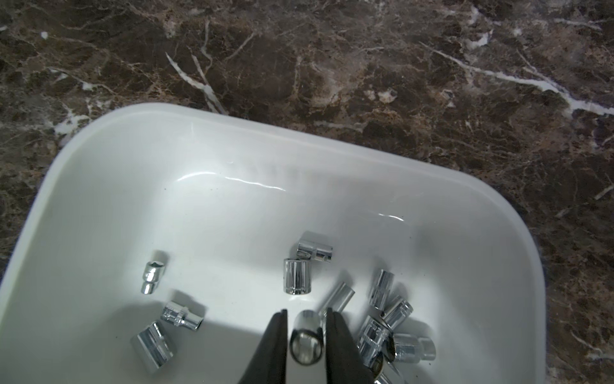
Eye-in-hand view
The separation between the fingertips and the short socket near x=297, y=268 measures 2.4 inches.
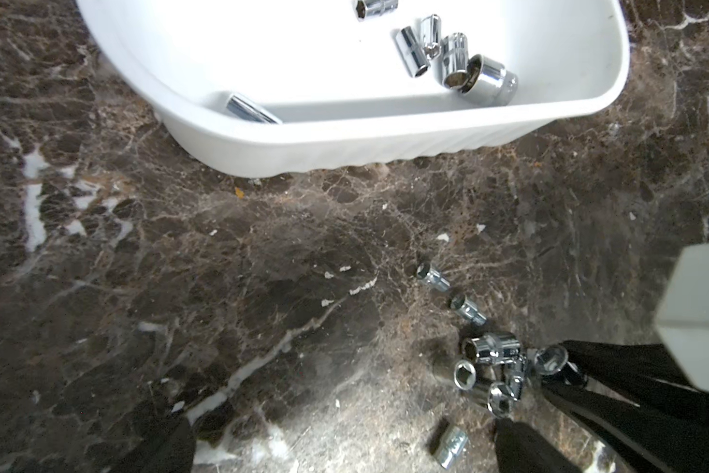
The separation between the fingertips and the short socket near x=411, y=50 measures 7.6 inches.
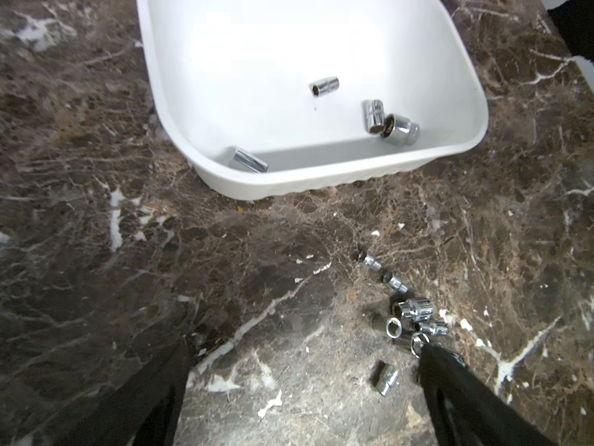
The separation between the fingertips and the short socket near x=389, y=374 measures 4.6 inches.
